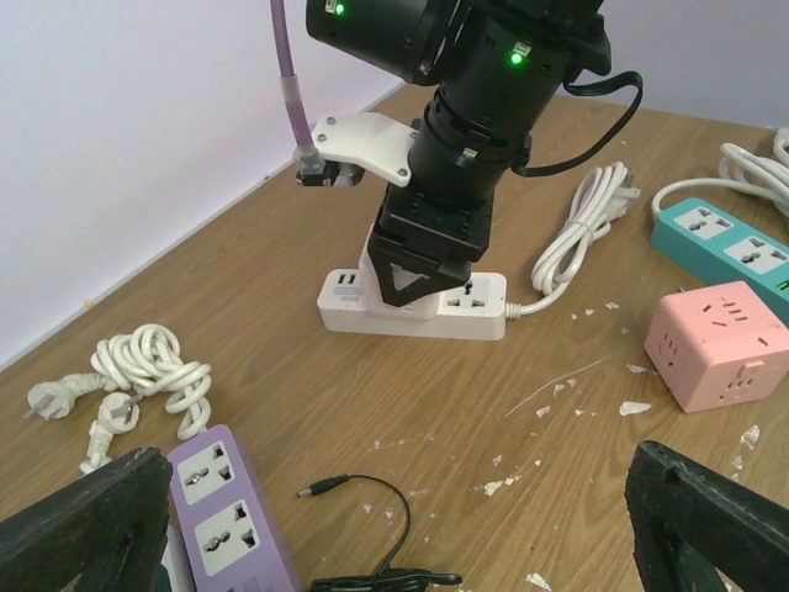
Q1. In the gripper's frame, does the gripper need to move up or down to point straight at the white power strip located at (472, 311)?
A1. Down

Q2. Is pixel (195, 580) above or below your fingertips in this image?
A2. Below

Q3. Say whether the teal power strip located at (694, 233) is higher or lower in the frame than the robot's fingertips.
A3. Higher

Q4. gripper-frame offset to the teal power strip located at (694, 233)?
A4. 25.1 cm to the right, then 5.0 cm down, then 31.5 cm forward

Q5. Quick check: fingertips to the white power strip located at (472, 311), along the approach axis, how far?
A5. 27.0 cm

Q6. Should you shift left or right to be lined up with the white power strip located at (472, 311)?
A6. Right

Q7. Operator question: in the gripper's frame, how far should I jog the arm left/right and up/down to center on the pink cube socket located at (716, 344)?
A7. 19.8 cm to the right, then 7.9 cm down

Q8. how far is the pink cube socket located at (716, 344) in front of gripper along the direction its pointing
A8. 18.3 cm

